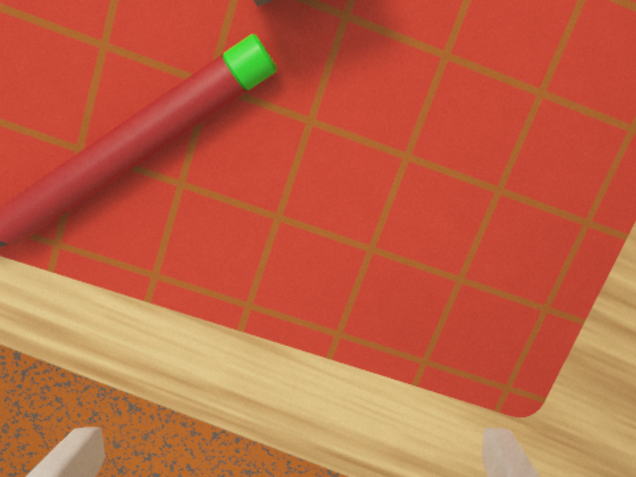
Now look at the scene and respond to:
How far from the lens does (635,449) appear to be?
0.23 meters

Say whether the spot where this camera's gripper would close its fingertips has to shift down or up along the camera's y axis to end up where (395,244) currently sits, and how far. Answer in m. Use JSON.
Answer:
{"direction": "up", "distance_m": 0.038}

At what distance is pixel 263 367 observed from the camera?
22.2 centimetres

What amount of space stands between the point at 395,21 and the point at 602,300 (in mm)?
146

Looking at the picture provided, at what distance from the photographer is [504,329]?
215 millimetres

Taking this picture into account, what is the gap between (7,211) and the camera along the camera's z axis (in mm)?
192

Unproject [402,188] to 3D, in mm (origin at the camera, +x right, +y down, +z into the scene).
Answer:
(34, -20, 201)

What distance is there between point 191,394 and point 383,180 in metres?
0.13

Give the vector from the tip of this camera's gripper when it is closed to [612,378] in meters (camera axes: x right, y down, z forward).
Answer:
(0.139, 0.023, 0.121)

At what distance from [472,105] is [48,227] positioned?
0.18 m

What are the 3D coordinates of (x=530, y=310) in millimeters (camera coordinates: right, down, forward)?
(92, 31, 213)

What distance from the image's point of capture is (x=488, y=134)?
195 millimetres

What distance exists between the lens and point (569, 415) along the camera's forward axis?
22.5 cm

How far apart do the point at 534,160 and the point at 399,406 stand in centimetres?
12.2

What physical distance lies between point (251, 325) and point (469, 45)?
14.3 centimetres

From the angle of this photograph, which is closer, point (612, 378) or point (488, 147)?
point (488, 147)

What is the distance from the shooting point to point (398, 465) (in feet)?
0.77

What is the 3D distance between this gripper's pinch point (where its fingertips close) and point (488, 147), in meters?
0.14

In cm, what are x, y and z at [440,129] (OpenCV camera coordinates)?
(4.8, -4.3, 19.5)

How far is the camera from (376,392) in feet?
0.74

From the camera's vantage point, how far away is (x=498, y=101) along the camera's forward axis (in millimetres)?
192
